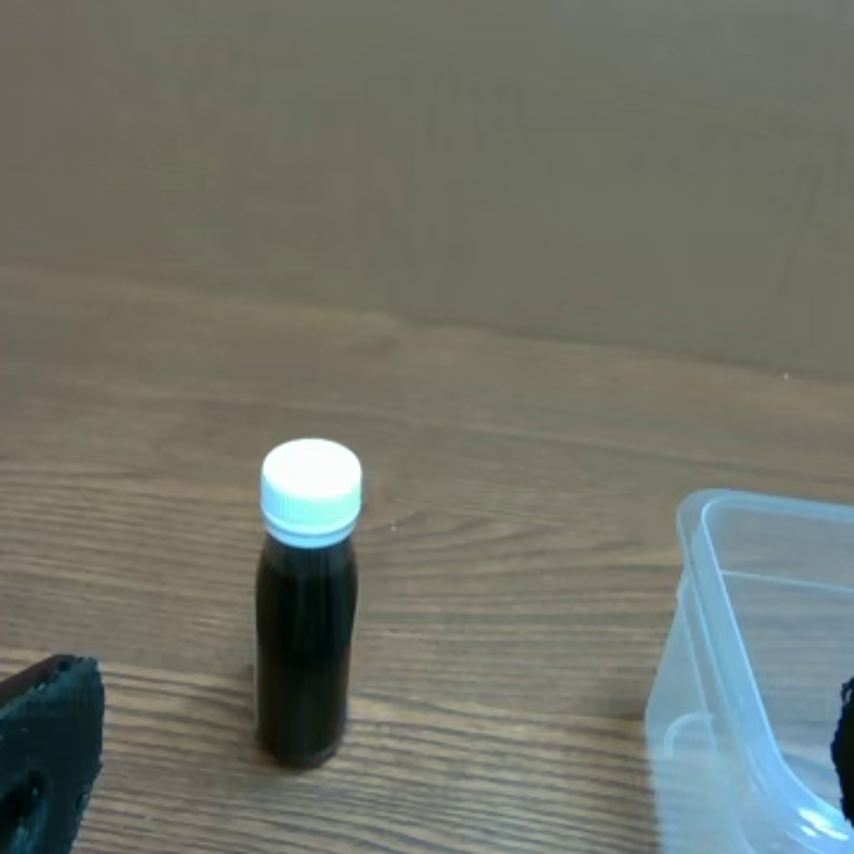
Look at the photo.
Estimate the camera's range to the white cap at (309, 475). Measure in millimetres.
In this image, the depth of the white cap at (309, 475) is roughly 226 mm.
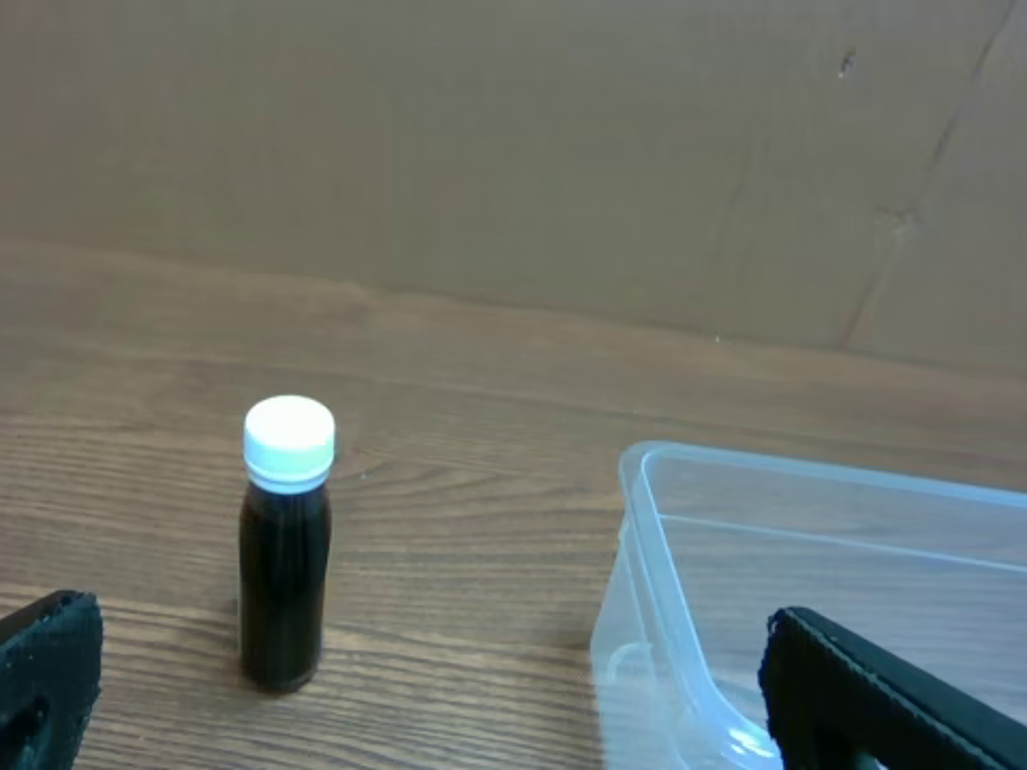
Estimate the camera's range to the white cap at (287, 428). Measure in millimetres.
In this image, the depth of the white cap at (287, 428) is roughly 226 mm.
